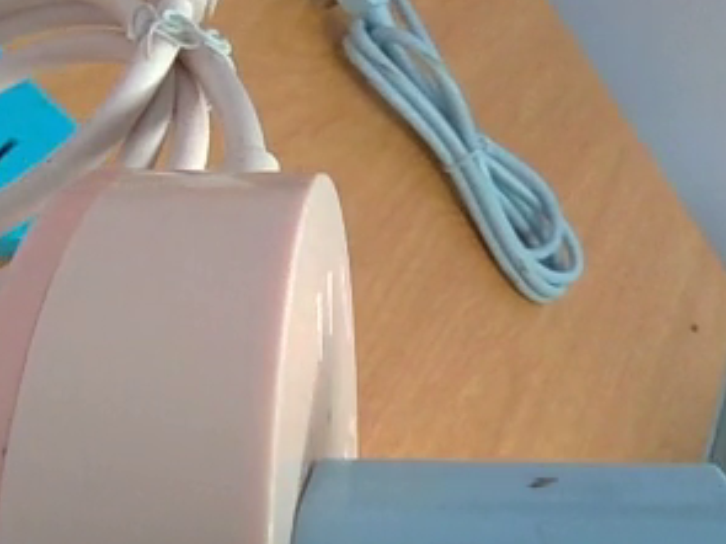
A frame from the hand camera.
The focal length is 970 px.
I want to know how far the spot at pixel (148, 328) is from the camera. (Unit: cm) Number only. 8.6
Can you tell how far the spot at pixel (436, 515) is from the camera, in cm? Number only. 8.8
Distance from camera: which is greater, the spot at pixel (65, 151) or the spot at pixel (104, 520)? spot at pixel (65, 151)
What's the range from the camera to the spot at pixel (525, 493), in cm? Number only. 9.1
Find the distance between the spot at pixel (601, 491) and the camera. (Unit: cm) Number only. 9.2
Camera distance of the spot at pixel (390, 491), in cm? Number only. 9.1
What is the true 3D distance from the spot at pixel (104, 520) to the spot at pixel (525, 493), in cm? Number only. 3.9
